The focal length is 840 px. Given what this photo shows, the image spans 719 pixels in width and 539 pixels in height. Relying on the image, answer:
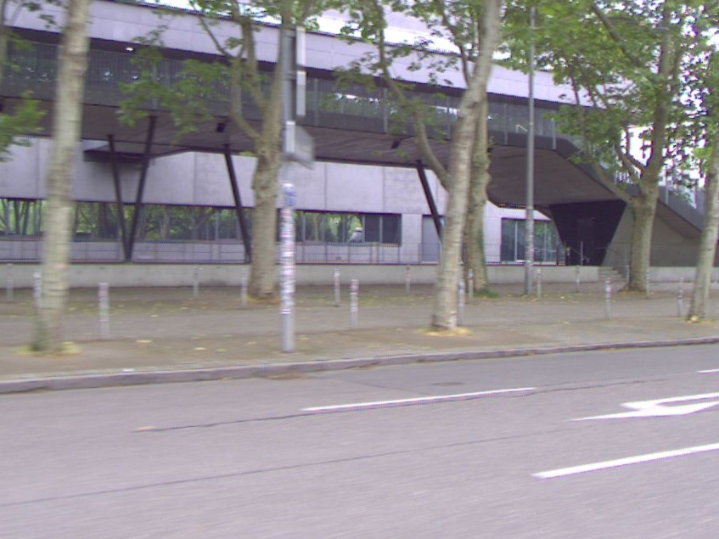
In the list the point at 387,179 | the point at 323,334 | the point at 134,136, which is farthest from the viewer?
the point at 387,179

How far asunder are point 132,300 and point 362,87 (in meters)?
14.3

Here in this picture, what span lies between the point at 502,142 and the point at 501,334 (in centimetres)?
2250

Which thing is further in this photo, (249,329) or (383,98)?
(383,98)

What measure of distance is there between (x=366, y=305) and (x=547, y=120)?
19391 millimetres

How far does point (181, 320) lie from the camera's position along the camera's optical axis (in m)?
15.2

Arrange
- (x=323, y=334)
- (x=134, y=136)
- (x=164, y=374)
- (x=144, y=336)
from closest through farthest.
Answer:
(x=164, y=374), (x=144, y=336), (x=323, y=334), (x=134, y=136)

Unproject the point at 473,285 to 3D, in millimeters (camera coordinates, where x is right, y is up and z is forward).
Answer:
(3298, -433, 25105)

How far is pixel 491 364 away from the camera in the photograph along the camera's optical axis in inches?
448

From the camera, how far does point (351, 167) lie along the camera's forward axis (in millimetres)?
45001

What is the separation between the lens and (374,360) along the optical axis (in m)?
12.0

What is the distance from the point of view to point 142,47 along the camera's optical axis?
21.1 m

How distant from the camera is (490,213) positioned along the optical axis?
5097cm

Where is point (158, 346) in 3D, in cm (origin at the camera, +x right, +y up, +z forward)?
(-292, -107, 1189)

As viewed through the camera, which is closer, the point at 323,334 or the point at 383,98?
the point at 323,334

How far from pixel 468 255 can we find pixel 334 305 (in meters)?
7.85

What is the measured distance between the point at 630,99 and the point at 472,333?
17.5 metres

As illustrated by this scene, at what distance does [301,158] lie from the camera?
13284 mm

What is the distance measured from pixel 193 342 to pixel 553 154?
27612mm

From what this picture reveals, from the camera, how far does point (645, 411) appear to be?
26.2ft

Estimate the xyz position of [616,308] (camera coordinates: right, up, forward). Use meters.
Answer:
(6.03, -0.88, 20.59)

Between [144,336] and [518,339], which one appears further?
[518,339]

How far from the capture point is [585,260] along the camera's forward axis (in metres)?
37.4
